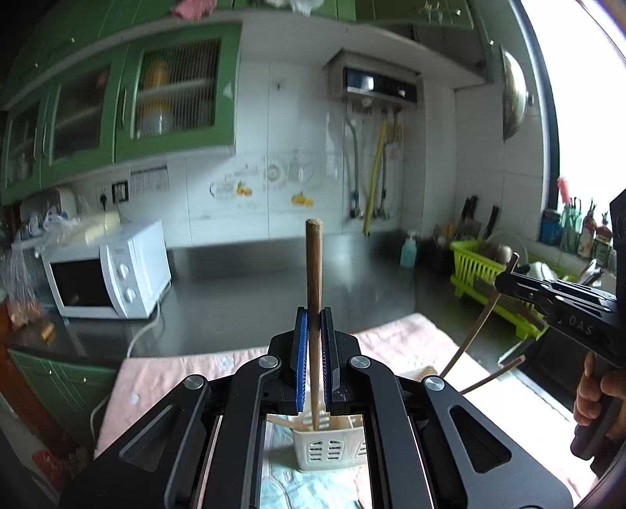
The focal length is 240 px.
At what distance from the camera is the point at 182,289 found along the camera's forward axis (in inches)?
30.88

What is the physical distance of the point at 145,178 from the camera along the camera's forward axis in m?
0.754

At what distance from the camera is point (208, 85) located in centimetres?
50.6

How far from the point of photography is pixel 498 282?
6.28 inches

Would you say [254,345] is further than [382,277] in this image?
No

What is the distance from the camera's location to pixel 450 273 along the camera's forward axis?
0.936 meters

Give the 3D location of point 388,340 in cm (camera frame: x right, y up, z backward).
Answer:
(17.5, -20.9, -53.3)

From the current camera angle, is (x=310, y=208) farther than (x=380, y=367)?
Yes

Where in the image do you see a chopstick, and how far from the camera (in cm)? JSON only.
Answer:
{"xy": [314, 274], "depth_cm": 10.8}

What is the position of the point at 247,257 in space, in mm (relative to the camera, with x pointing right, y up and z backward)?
(-281, -17, -974)

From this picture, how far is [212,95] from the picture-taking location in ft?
1.701

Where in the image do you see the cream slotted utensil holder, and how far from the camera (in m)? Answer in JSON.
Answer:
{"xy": [333, 450], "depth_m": 0.214}

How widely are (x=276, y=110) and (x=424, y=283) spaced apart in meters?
0.903

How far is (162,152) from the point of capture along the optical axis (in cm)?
50.6

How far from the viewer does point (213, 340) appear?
0.538 m

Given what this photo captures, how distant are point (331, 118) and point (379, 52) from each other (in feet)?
1.192

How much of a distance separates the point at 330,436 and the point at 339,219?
94.1 cm

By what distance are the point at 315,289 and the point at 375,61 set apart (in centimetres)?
97.6

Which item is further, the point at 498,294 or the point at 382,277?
the point at 382,277
